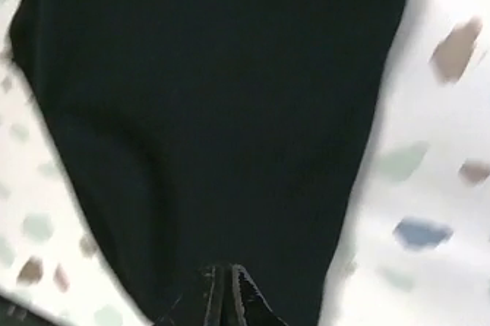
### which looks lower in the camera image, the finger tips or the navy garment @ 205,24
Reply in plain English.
The finger tips are lower in the camera image.

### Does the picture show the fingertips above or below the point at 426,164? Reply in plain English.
The fingertips appear below the point at 426,164 in the picture.

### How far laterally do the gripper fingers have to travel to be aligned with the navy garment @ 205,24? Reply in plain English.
0.3 inches to the left, roughly.

